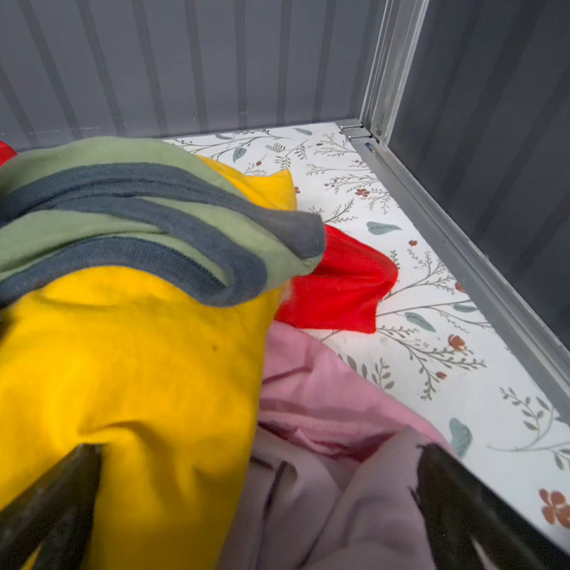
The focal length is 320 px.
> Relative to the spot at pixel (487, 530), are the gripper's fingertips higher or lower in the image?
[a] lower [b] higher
[b]
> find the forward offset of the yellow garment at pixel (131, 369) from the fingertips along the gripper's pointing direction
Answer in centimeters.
1.1 centimeters.
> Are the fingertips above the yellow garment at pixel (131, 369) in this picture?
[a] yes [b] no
[b]
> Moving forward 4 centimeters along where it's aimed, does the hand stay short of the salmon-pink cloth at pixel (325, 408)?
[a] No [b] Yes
[b]
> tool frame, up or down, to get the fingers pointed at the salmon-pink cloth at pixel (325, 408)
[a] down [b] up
[a]
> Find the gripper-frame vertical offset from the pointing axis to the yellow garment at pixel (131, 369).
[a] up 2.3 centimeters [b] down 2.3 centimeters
[a]
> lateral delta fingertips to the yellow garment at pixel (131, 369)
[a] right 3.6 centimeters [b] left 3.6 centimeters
[b]
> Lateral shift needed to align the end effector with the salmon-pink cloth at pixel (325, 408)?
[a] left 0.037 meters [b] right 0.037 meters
[b]
